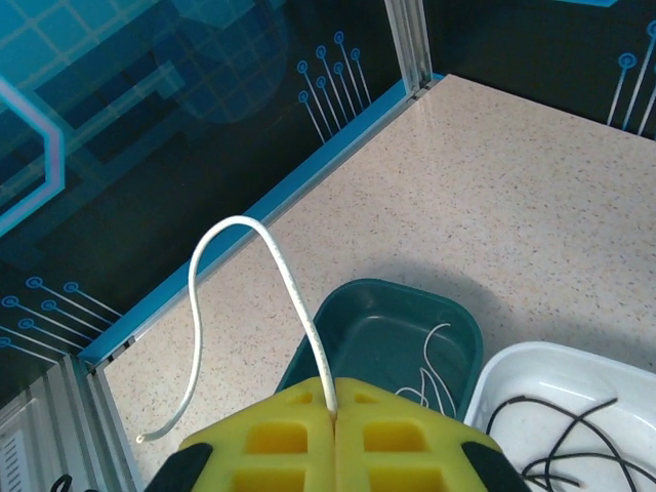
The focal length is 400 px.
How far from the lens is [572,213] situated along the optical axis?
0.451 metres

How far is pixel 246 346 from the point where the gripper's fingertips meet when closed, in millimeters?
427

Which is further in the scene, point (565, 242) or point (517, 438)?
point (565, 242)

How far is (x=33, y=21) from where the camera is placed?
38.1 centimetres

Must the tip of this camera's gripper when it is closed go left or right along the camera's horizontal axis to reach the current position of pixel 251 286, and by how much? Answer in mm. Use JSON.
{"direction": "left", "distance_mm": 108}

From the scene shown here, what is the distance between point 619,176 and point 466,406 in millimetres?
337

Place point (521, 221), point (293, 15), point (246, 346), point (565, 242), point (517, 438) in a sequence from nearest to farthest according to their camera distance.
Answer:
point (517, 438) → point (565, 242) → point (521, 221) → point (246, 346) → point (293, 15)

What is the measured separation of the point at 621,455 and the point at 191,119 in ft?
1.875

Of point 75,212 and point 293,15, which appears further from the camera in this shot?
point 293,15

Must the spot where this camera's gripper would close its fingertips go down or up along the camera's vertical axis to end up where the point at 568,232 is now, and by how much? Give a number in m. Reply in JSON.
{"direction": "up", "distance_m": 0.055}

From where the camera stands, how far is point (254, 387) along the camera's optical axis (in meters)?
0.464

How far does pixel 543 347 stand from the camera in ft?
1.071

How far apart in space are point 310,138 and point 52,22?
36.2cm

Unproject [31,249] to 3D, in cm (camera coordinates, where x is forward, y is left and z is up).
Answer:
(48.5, 36.5, 0.1)

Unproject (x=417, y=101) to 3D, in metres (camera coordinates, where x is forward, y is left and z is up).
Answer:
(0.649, -0.143, 0.240)

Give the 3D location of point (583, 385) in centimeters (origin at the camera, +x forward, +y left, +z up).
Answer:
(34.3, -21.9, -11.7)

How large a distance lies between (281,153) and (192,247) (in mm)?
205

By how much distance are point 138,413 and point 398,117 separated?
563mm

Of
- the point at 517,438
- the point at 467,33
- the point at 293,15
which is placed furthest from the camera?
the point at 467,33

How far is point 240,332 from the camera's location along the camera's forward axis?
514 millimetres

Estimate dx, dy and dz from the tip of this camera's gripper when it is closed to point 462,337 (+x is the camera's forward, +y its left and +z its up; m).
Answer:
(0.296, -0.128, -0.051)

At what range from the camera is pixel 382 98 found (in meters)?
0.705

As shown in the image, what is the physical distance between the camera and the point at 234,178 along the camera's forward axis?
609mm

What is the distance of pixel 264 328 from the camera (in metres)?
0.505

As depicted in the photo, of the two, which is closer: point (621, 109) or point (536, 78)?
point (621, 109)

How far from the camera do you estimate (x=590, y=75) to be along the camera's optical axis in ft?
1.574

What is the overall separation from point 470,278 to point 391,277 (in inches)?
3.62
